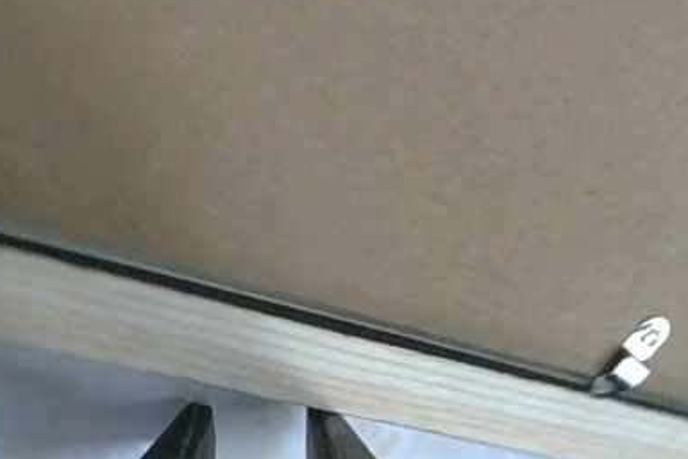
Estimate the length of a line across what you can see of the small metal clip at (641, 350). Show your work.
Real size ≈ 2.1 cm
Endpoints: (606, 396), (666, 320)
Size in pixels = sqrt((666 - 606)^2 + (396 - 320)^2) = 97 px
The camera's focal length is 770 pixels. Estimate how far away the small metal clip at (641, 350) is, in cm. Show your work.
Depth = focal length * real size / size in pixels = 770 * 2.1 / 97 = 16.7 cm
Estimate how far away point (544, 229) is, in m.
0.155
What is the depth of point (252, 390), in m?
0.149
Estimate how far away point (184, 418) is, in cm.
13.5
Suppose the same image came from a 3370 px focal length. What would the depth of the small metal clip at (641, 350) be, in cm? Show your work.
Depth = focal length * real size / size in pixels = 3370 * 2.1 / 97 = 73.0 cm
